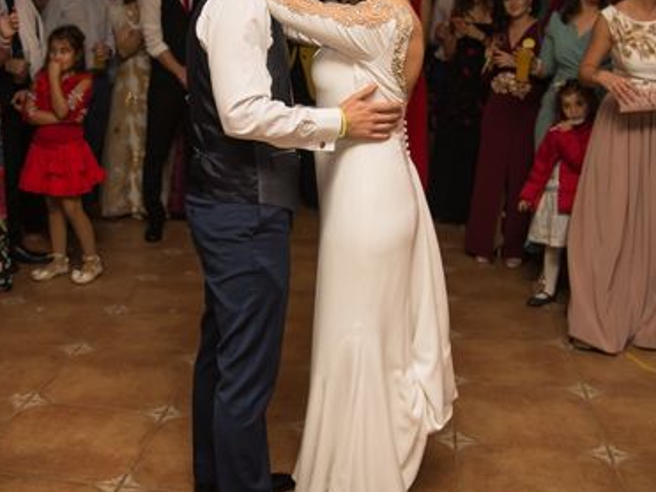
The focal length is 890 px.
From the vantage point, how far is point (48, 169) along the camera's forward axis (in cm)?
426

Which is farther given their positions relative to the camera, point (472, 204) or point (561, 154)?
point (472, 204)

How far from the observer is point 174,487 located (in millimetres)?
2648

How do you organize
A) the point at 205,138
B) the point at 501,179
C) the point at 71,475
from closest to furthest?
the point at 205,138
the point at 71,475
the point at 501,179

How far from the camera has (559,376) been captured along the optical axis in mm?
3502

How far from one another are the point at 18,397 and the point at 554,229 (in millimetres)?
2428

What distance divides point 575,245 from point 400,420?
176cm

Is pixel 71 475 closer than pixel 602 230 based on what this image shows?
Yes

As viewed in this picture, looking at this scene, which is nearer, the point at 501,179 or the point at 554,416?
the point at 554,416

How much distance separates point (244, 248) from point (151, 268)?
8.95 ft

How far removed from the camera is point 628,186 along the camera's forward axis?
145 inches

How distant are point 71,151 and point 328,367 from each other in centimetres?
252

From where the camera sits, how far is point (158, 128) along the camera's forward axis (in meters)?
5.22

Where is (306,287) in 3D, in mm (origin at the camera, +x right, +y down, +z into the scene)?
(-105, 204, 4423)

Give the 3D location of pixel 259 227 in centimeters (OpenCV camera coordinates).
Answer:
(-16, -4, 206)

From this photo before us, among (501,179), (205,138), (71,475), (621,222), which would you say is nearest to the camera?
(205,138)

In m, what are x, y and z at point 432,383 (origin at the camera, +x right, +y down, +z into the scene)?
(0.28, 0.37, 2.43)

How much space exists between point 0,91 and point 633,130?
3.02 metres

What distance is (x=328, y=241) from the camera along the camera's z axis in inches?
87.3

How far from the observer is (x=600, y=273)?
3.78 metres

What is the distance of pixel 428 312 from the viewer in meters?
2.42

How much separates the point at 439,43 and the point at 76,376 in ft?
11.1

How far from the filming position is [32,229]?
195 inches
